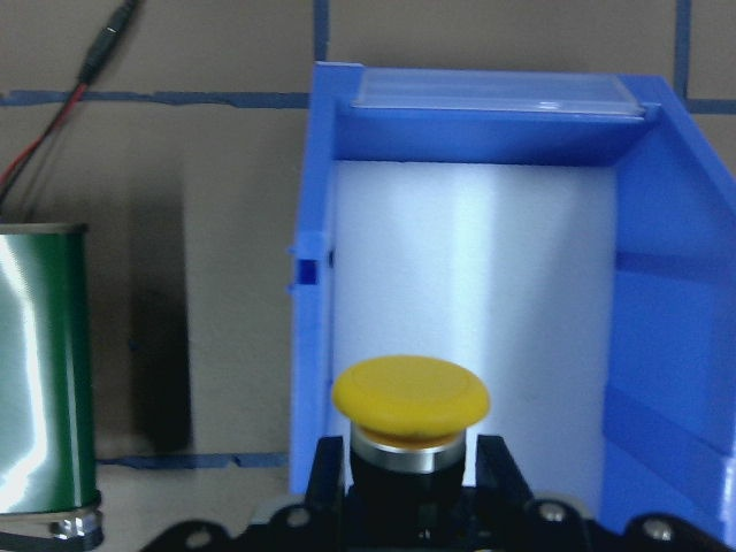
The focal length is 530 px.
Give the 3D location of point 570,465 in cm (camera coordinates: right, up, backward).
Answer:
(12.8, -12.1, -34.1)

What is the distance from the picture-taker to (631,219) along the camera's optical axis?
31.3 centimetres

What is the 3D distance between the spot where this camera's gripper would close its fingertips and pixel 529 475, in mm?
214

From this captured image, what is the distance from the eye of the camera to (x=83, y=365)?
0.288 meters

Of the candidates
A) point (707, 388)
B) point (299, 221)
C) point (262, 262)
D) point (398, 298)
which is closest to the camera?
point (299, 221)

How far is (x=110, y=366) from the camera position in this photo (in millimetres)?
353

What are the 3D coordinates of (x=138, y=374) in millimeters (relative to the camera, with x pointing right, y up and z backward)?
(-154, -65, -354)

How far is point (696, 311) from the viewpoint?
0.261 meters

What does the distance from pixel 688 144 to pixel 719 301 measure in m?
0.081

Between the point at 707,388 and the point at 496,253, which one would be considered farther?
the point at 496,253

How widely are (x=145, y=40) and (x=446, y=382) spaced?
1.006 feet

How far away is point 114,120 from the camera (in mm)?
340

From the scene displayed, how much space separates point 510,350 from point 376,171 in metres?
0.138

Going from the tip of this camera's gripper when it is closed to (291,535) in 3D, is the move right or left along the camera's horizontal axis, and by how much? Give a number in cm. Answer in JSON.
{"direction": "left", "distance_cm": 2.7}

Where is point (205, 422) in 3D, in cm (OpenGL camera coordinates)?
(-11.1, -9.9, -36.0)

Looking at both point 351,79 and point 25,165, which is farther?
point 25,165

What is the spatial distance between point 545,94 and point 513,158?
42 mm

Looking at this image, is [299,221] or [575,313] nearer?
[299,221]

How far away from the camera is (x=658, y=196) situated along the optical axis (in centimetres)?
29.0

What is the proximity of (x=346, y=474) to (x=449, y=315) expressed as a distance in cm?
13.3

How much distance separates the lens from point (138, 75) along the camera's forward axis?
33.9 centimetres

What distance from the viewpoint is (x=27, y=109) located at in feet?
1.106

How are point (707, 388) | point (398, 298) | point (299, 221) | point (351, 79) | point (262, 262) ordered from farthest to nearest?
1. point (262, 262)
2. point (398, 298)
3. point (351, 79)
4. point (707, 388)
5. point (299, 221)

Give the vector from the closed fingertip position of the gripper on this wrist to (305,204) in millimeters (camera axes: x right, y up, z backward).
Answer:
(-39, 88, -64)

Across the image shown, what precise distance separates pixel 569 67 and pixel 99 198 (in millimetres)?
318

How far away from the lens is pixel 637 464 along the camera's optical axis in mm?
307

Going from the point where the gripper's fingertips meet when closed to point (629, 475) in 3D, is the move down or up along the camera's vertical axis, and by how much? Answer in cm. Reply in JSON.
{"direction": "down", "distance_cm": 6.0}
